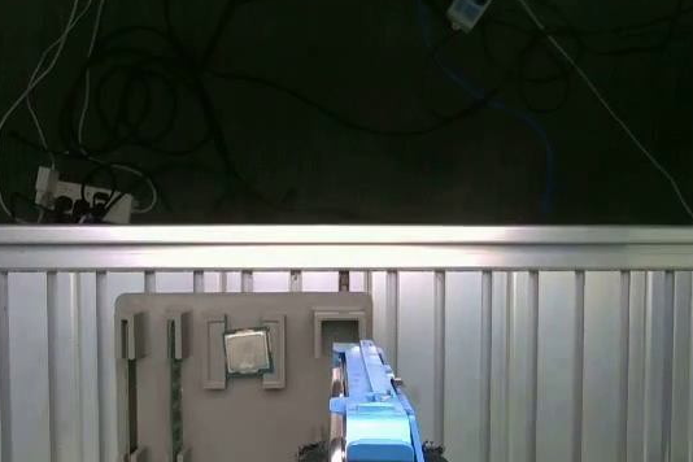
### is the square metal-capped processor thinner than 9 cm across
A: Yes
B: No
A

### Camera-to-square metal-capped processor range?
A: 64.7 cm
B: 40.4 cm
B

